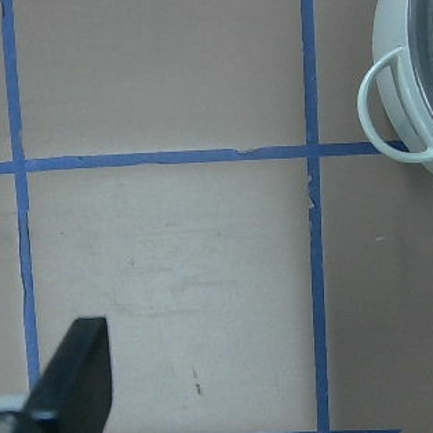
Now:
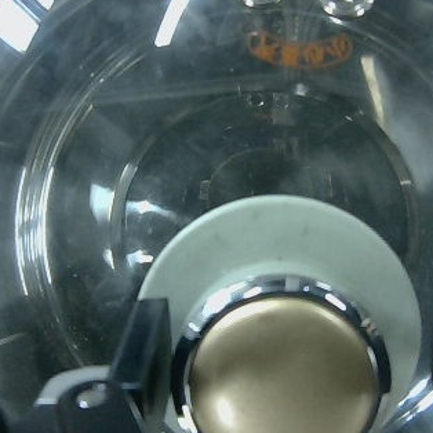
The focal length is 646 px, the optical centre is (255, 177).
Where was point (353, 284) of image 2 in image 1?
out of view
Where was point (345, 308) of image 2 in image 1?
out of view
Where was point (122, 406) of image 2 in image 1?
on the gripper
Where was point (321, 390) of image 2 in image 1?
out of view
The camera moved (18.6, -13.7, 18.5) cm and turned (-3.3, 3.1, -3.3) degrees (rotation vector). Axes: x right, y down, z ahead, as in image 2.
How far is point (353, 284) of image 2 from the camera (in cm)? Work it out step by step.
Same point in image 1: out of view, so can't triangulate
Estimated depth: about 14.7 cm
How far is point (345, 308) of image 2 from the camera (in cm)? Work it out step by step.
Same point in image 1: out of view, so can't triangulate
Estimated depth: about 13.2 cm
